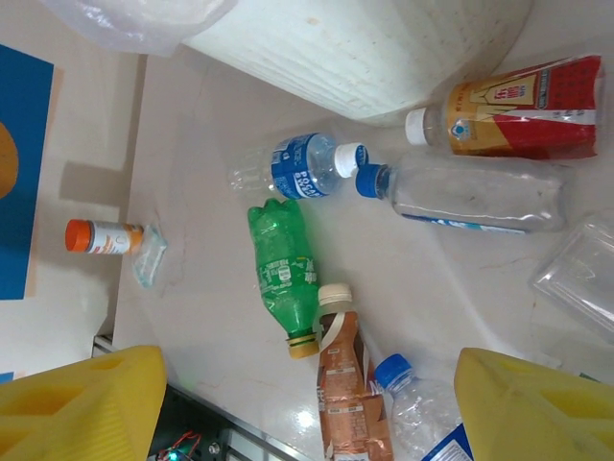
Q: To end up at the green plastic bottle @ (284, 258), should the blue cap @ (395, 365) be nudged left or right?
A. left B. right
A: A
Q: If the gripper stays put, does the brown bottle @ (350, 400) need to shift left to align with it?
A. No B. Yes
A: B
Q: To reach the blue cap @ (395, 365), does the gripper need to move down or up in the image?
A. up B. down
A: B
